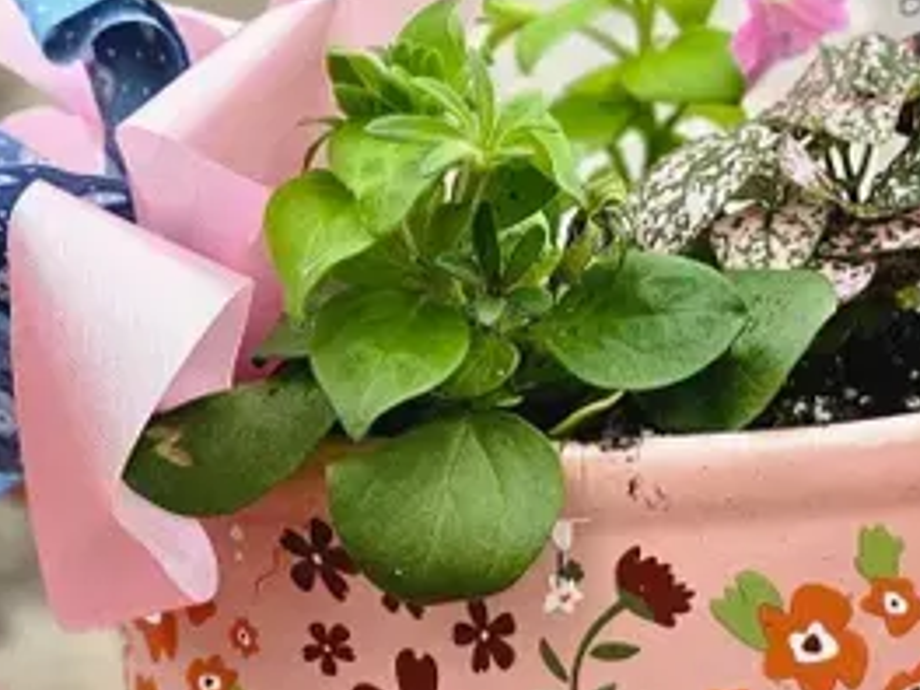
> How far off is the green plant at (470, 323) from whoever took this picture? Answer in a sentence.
The distance from the camera to the green plant at (470, 323) comes out to 47.7 cm.
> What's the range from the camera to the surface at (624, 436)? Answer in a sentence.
The camera is separated from the surface at (624, 436) by 48.2 cm.
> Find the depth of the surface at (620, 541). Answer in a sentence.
The depth of the surface at (620, 541) is 47.2 cm.
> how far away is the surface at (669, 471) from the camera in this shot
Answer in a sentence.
From the viewpoint of this photo, the surface at (669, 471) is 47.1 cm away.
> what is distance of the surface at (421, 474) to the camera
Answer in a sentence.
The camera sees the surface at (421, 474) at a depth of 46.7 cm.
